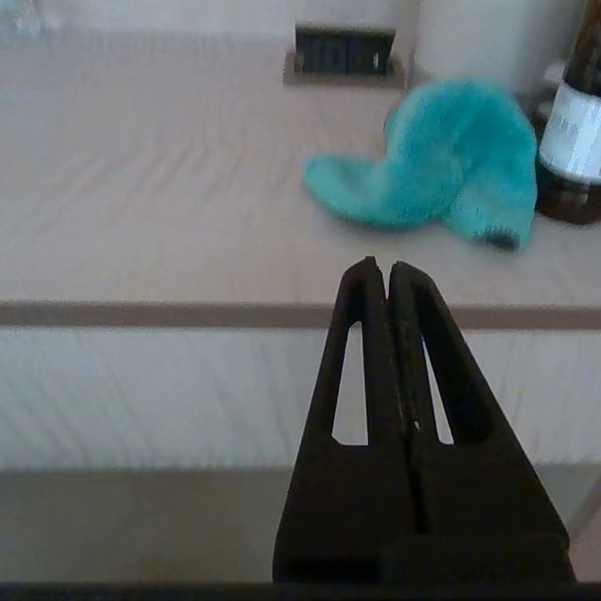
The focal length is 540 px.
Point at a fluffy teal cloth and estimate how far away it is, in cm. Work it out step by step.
Location: (455, 174)
Edge pixels: (413, 226), (439, 82)
Span in the image = sqrt((439 - 413)^2 + (226 - 82)^2) = 146 px
Physical span: about 10.1 cm
Depth = focal length * physical span / span in the image = 540 * 10.1 / 146 = 37.4 cm
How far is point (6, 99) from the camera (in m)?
0.499
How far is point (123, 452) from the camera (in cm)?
39.1
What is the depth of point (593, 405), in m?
0.384
